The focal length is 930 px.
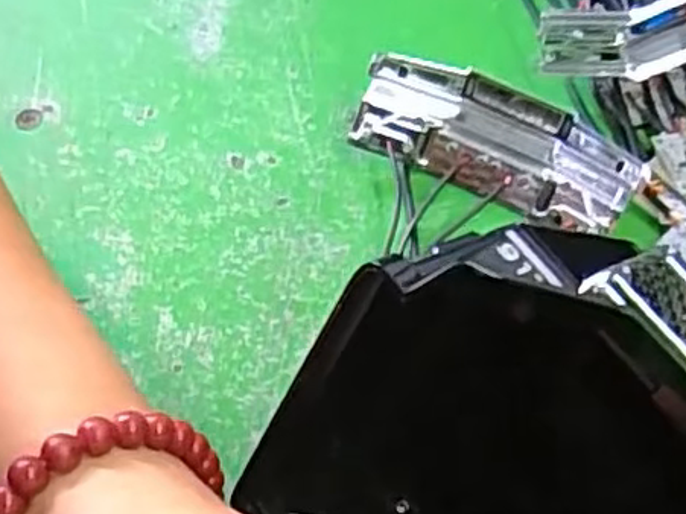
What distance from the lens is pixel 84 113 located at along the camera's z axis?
344mm

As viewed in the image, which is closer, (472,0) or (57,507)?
(57,507)

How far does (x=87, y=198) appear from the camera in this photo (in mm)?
329

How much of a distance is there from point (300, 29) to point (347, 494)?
7.94 inches

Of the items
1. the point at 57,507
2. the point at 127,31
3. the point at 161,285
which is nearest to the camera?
the point at 57,507

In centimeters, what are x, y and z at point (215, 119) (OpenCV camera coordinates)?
(-4.7, -5.0, 34.5)

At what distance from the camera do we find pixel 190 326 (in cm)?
30.3

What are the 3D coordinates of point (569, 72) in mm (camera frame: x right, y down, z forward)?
(82, -67, 339)

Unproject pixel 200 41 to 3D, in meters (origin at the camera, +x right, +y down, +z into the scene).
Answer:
(-0.055, -0.082, 0.362)

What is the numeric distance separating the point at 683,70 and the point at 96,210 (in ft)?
0.72

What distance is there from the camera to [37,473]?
7.38 inches

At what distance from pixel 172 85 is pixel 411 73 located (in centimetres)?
9.1

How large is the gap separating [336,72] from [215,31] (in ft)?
0.17

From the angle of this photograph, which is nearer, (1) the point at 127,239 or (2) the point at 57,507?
(2) the point at 57,507

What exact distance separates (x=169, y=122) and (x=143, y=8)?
5.7 centimetres

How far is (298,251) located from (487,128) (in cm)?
8.0

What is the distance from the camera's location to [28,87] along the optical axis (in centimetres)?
35.3

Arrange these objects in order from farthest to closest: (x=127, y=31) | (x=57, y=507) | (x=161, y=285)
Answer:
(x=127, y=31) > (x=161, y=285) > (x=57, y=507)

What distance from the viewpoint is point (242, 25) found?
0.37m

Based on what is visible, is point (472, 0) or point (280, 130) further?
point (472, 0)

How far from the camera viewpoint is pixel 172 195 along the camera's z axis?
0.33 metres

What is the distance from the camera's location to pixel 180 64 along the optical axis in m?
0.36

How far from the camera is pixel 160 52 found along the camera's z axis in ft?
1.18
